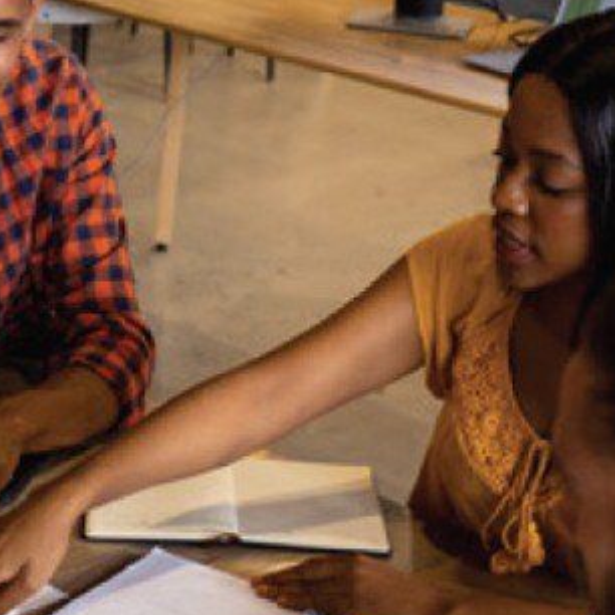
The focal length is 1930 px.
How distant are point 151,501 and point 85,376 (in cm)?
24

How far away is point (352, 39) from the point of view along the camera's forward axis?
3956 millimetres

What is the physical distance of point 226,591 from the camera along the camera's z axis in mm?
1647

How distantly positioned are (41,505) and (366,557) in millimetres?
285

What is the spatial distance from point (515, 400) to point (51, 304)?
581 millimetres

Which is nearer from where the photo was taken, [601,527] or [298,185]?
[601,527]

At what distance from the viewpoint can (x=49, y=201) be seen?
2146 millimetres

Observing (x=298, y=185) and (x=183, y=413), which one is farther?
(x=298, y=185)

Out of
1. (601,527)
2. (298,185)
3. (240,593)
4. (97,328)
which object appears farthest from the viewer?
(298,185)

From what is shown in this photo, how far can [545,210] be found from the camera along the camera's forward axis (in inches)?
71.4

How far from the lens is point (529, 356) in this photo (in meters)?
1.91

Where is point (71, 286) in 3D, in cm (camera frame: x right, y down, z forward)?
(-26, -2, 215)

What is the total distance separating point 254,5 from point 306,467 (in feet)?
7.92

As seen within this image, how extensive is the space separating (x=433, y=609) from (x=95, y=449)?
1.56 feet

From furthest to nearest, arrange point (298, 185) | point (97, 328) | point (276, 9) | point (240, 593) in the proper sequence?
1. point (298, 185)
2. point (276, 9)
3. point (97, 328)
4. point (240, 593)

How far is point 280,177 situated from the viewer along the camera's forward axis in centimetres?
541

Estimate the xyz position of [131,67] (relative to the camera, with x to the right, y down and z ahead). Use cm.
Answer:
(-58, -79, 637)

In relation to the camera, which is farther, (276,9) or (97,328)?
(276,9)

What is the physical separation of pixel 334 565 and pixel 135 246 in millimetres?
3200

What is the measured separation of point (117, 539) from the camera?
1.73m

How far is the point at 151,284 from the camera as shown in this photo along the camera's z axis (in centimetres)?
452

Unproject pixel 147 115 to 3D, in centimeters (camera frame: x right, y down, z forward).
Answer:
(-48, -58, 583)

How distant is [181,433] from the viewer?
1806 mm
